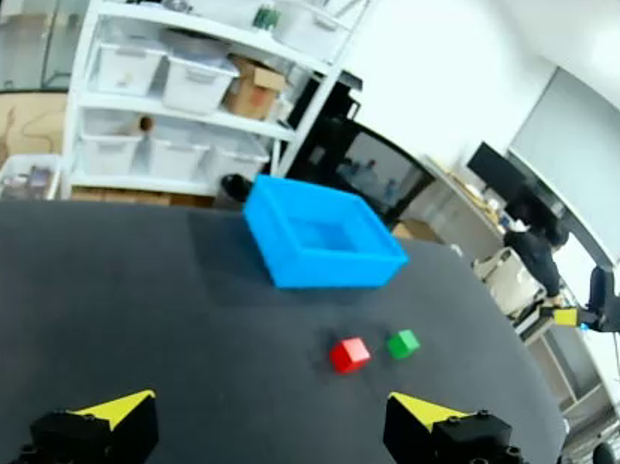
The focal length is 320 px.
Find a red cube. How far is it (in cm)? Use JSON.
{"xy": [348, 352], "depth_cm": 34.5}
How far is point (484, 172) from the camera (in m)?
2.48
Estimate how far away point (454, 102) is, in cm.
205.1
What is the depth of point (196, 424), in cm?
24.5
